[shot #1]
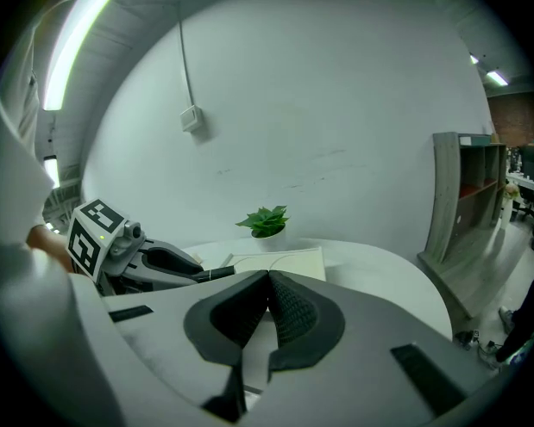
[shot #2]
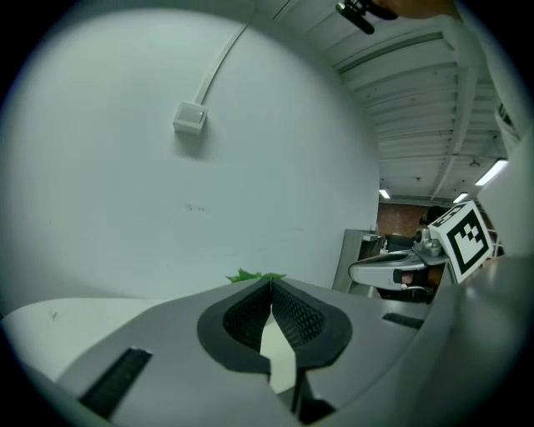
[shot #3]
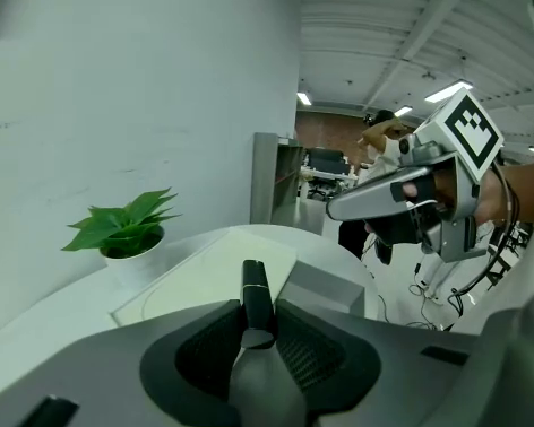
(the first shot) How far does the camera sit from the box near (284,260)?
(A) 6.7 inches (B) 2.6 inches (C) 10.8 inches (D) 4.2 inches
(C) 10.8 inches
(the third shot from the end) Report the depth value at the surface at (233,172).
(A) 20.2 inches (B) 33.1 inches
(A) 20.2 inches
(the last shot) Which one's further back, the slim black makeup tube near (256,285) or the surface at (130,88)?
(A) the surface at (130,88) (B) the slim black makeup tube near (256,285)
(A) the surface at (130,88)
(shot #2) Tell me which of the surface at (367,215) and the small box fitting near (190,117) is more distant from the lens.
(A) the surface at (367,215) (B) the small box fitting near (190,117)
(A) the surface at (367,215)
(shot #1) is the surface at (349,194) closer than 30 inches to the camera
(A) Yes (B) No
(A) Yes
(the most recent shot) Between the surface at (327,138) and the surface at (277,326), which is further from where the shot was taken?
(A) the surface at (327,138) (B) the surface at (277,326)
(A) the surface at (327,138)
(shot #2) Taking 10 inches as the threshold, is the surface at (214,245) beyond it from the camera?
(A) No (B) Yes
(B) Yes
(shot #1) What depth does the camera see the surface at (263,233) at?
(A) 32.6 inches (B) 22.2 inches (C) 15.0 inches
(C) 15.0 inches
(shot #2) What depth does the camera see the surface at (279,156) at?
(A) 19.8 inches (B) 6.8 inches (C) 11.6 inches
(A) 19.8 inches
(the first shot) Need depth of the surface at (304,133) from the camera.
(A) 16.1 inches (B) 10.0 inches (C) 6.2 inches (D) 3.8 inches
(A) 16.1 inches
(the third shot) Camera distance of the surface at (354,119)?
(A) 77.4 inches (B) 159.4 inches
(B) 159.4 inches
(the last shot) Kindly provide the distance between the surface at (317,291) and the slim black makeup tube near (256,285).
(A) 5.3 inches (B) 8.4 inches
(B) 8.4 inches
